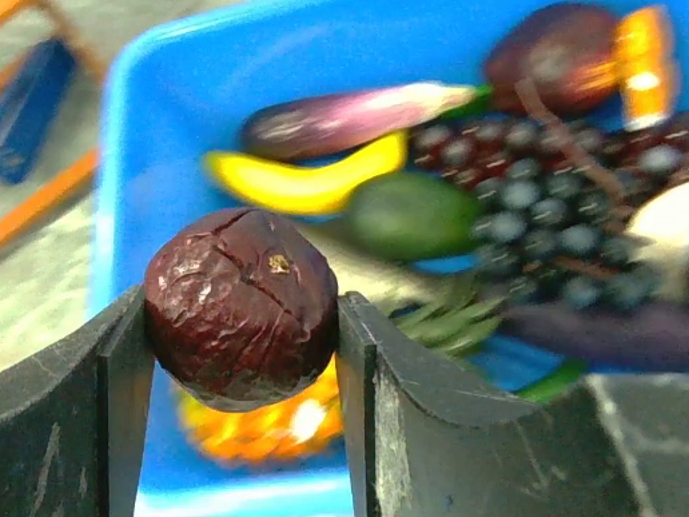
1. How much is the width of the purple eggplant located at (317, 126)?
approx. 4 cm
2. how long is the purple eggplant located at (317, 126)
approx. 17 cm
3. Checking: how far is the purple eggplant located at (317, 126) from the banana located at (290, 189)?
approx. 5 cm
